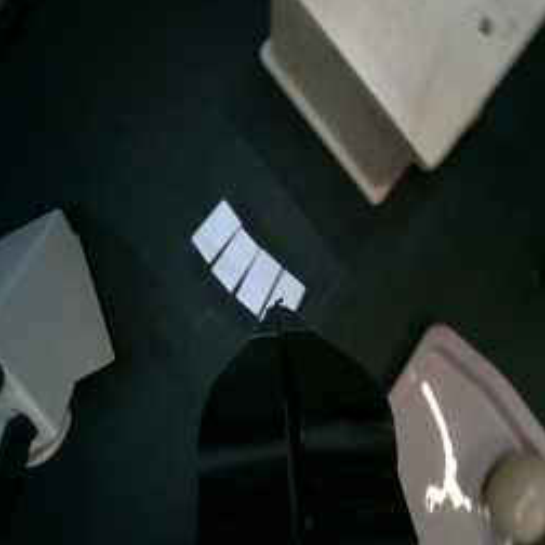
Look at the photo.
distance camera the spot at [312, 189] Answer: 320 millimeters
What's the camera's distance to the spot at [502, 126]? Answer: 321 millimeters
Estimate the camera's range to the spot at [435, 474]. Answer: 314 millimeters
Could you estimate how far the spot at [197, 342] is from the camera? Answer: 318 millimeters
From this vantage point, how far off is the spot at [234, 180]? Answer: 320 millimeters
